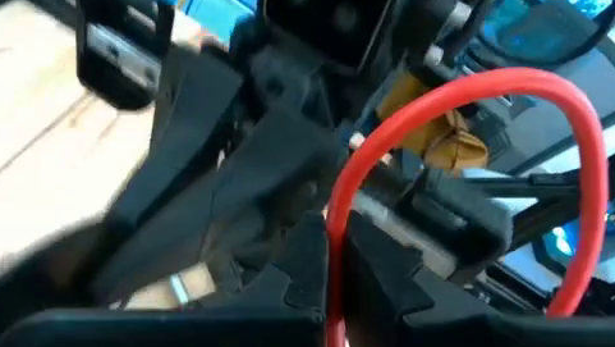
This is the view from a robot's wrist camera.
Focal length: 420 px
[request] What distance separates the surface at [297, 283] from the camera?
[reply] Approximately 6.6cm.
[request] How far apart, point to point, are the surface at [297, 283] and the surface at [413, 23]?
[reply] Approximately 11.2cm.
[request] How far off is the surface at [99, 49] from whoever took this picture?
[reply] Approximately 17.0cm.
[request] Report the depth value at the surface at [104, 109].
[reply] Approximately 46.5cm.
